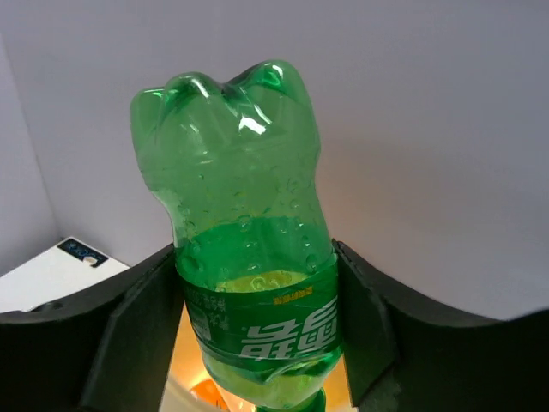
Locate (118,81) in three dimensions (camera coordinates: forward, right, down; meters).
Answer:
(0.447, -0.210, -0.175)

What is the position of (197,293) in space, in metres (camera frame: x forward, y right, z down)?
(0.113, -0.026, 0.028)

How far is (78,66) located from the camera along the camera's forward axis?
1.538 feet

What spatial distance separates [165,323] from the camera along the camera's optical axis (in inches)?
4.53

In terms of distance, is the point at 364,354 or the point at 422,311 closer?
the point at 422,311

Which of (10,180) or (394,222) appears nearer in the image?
(394,222)

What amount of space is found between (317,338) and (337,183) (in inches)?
10.69

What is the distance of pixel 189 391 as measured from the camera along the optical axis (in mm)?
239

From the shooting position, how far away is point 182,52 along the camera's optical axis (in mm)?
386

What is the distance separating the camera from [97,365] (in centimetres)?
7.1

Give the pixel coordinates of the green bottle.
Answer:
[232,172]

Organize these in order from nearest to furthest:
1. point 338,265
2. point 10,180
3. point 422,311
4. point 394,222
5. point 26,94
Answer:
point 422,311 < point 338,265 < point 394,222 < point 26,94 < point 10,180

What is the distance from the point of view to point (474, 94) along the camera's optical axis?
0.920 feet

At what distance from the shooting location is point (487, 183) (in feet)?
1.001

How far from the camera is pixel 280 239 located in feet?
0.363

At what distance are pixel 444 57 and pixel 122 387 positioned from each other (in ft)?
1.040

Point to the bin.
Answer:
(210, 394)

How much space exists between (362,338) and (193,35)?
376mm

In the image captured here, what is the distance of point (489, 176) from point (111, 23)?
45.8cm
